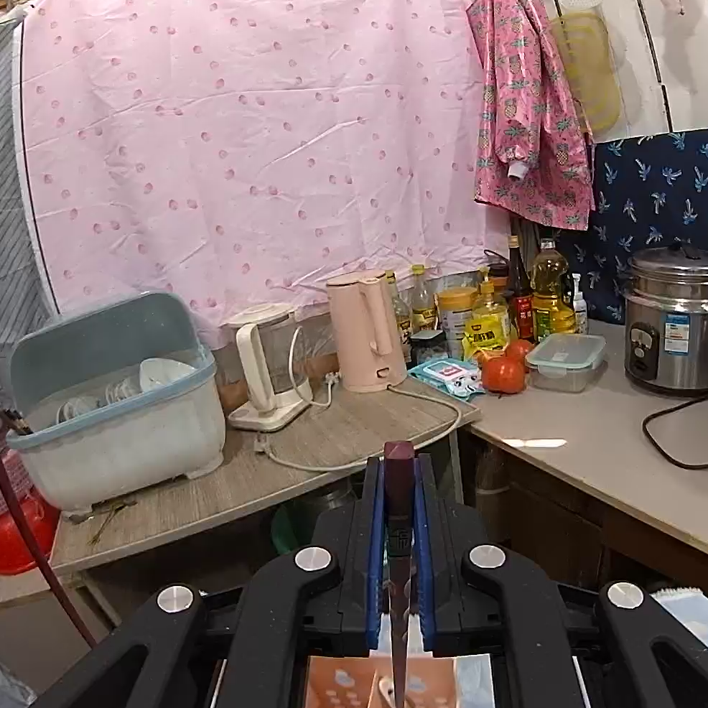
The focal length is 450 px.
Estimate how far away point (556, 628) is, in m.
0.053
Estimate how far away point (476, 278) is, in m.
1.230
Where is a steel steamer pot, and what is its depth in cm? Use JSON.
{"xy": [681, 299], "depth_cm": 68.1}
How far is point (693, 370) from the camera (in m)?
0.708
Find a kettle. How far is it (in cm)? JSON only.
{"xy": [366, 331], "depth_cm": 91.8}
